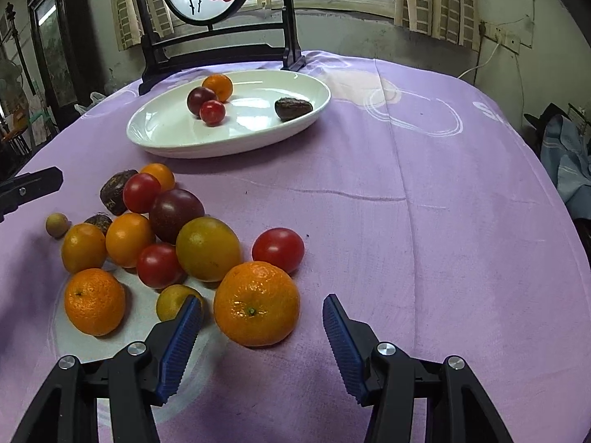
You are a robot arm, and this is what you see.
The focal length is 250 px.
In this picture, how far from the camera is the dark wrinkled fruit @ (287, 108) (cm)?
About 24.7 centimetres
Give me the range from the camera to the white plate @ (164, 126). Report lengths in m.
About 0.302 metres
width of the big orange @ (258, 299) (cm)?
About 4.2 centimetres
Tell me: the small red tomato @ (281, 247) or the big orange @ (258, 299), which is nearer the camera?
The big orange
